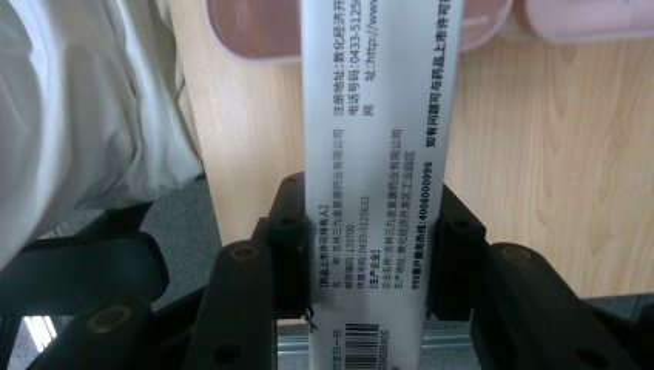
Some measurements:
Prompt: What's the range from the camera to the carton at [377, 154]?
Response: Its depth is about 74 mm.

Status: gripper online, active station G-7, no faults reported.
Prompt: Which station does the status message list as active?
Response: Station G-7

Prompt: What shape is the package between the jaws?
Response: It is a long, narrow rectangular box.

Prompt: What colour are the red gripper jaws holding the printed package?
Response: Black

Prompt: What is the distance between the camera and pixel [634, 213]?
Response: 362 mm.

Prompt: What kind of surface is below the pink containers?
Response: They are on a light wood-grain tabletop.

